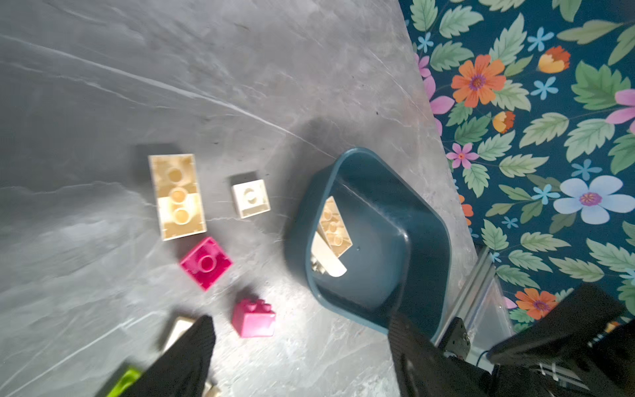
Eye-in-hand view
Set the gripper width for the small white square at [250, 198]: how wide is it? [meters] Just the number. 0.033
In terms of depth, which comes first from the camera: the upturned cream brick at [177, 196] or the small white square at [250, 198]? upturned cream brick
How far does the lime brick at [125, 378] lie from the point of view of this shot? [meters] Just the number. 0.166
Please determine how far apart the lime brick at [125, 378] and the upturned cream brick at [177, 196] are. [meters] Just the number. 0.132
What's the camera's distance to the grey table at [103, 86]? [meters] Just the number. 0.180
